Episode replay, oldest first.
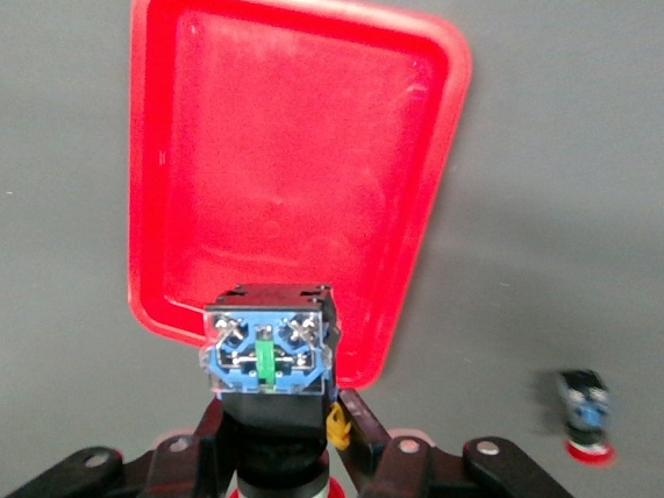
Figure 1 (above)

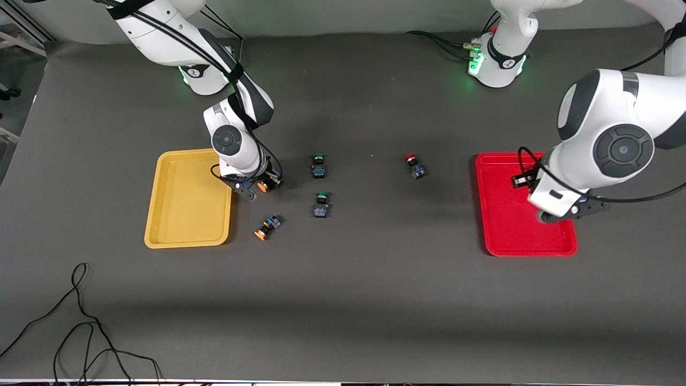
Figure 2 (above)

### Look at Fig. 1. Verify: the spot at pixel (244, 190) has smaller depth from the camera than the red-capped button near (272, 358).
No.

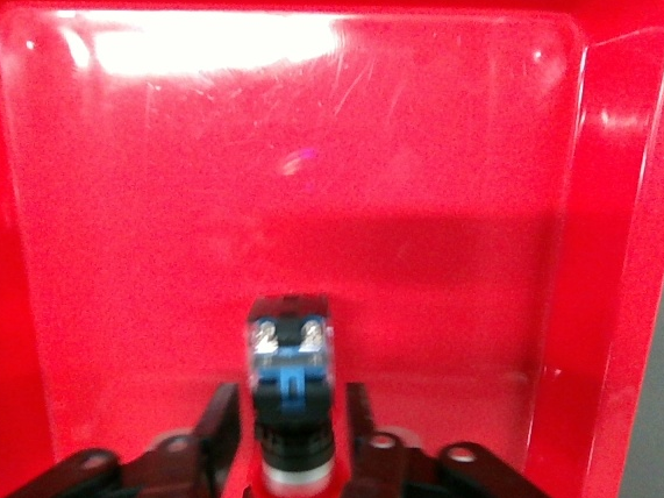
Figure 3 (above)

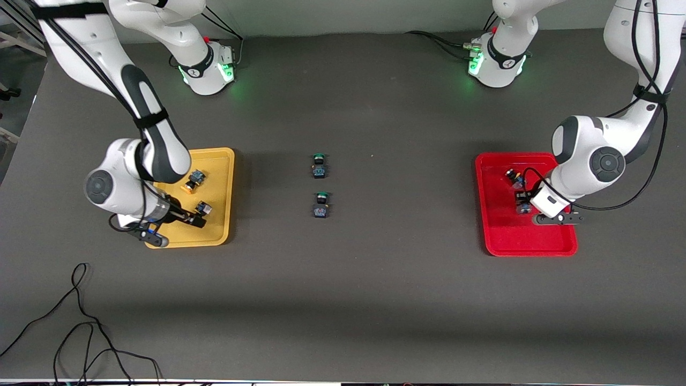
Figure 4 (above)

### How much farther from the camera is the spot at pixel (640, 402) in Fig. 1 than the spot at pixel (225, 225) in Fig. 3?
23.7 cm.

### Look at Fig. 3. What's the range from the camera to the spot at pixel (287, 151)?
17.3 cm.

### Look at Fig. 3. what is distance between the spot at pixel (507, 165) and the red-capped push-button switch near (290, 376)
11.4 cm.

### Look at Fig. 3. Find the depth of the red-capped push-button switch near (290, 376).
14.1 cm.

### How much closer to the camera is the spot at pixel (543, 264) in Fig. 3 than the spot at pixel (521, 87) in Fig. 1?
15.8 cm.

